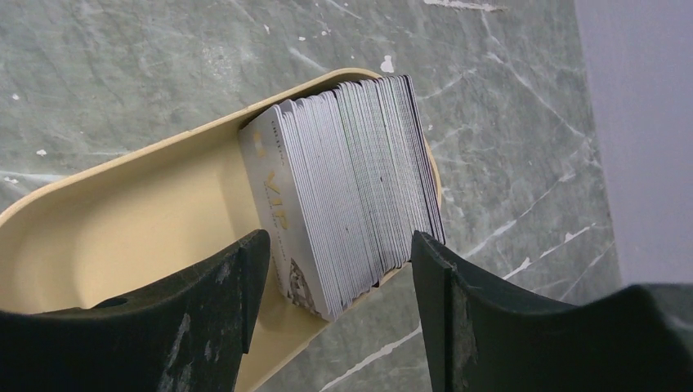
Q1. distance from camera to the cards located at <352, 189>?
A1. 151mm

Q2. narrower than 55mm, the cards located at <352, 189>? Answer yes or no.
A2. no

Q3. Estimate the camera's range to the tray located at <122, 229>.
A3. 153mm

